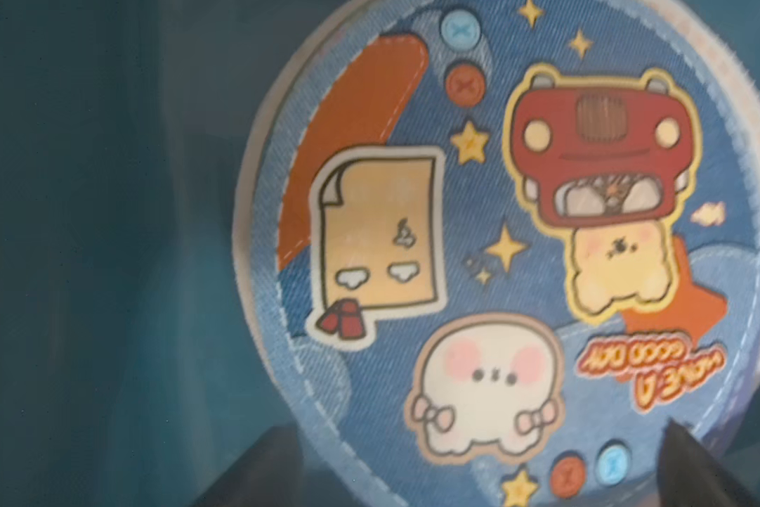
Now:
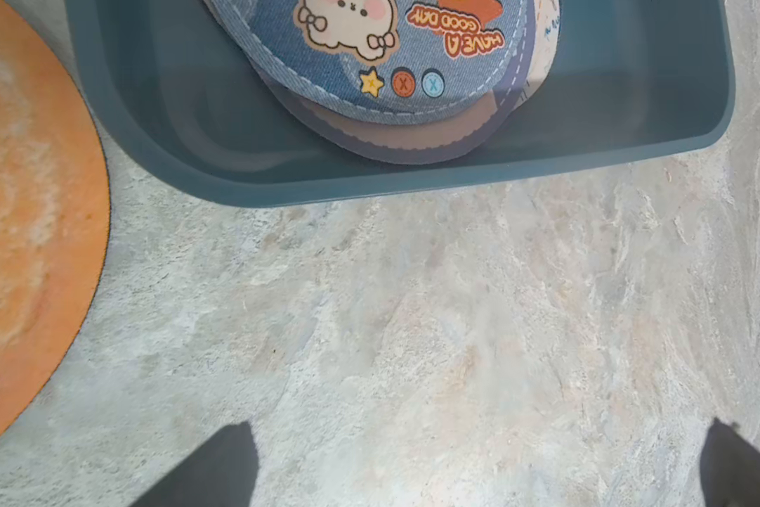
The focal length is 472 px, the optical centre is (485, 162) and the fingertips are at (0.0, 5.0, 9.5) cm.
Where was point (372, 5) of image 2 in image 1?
[525, 362]
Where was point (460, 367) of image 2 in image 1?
out of view
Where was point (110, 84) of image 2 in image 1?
out of view
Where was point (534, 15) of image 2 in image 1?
out of view
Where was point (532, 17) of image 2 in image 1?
out of view
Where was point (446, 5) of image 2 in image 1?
[638, 327]
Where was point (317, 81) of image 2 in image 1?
out of view
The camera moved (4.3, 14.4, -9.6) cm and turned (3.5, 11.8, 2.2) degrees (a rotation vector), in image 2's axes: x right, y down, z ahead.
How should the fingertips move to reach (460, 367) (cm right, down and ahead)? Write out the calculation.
Match in image 1: out of view, so can't triangulate
Estimated depth ≈ 26.6 cm
Right of the camera ≈ -1.4 cm
Down from the camera ≈ 10.8 cm
Offset = (right, down, depth) - fingertips = (-1.4, 10.8, 26.6) - (0.0, 5.0, 9.5) = (-1.4, 5.8, 17.1) cm
Between the fingers? no
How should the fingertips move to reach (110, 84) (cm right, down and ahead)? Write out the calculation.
Match in image 1: out of view, so can't triangulate
Estimated depth ≈ 14.2 cm
Right of the camera = (x - centre x) * depth / focal length = (110 - 485) * 14.2 / 472 = -11.3 cm
Down from the camera = (y - centre y) * depth / focal length = (84 - 162) * 14.2 / 472 = -2.3 cm
Offset = (right, down, depth) - fingertips = (-11.3, -2.3, 14.2) - (0.0, 5.0, 9.5) = (-11.3, -7.3, 4.7) cm
Between the fingers? no
